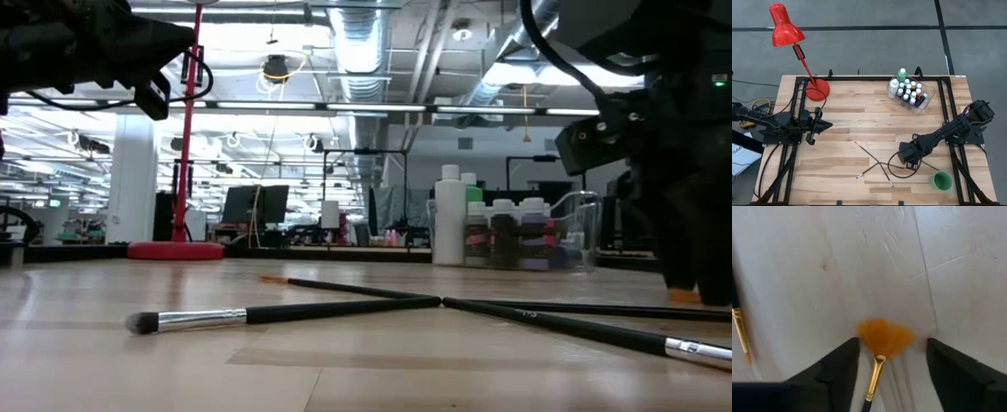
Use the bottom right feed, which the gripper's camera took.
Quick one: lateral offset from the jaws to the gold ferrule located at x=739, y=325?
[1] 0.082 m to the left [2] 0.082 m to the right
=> 1
